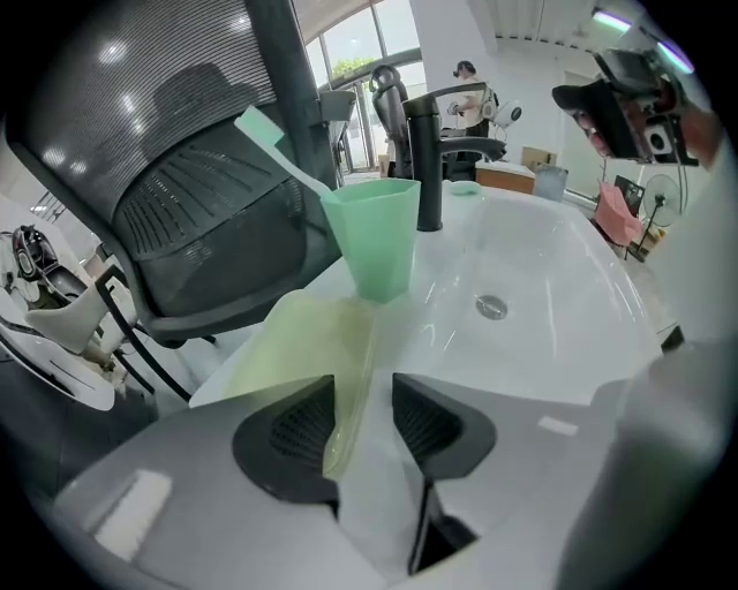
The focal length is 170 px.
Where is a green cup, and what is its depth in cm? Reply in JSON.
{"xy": [373, 216], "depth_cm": 10.1}
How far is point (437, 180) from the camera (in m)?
0.194
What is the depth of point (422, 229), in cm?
23.9
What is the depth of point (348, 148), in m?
3.964
